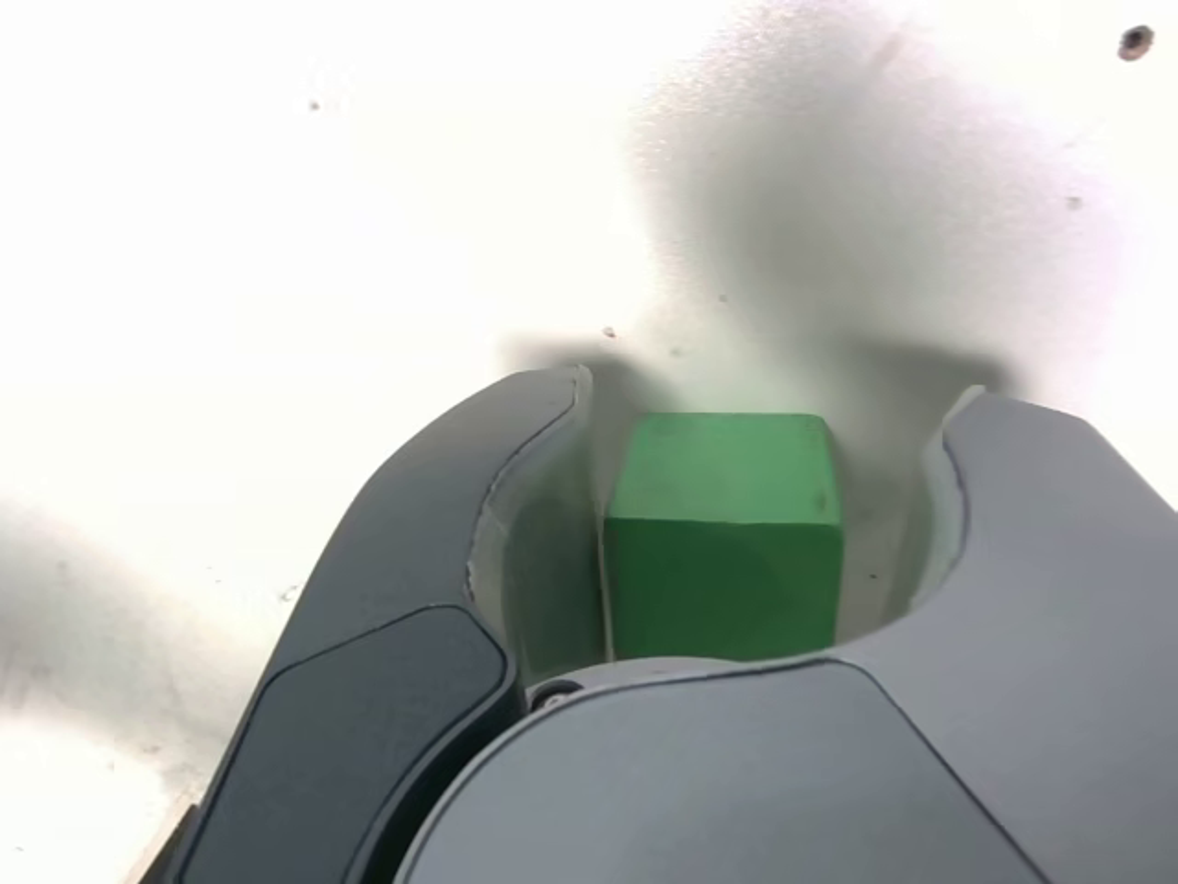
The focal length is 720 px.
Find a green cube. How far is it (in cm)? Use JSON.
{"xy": [722, 533], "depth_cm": 12.0}
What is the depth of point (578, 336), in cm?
15.1
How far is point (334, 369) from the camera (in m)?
0.166
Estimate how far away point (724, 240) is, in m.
0.136
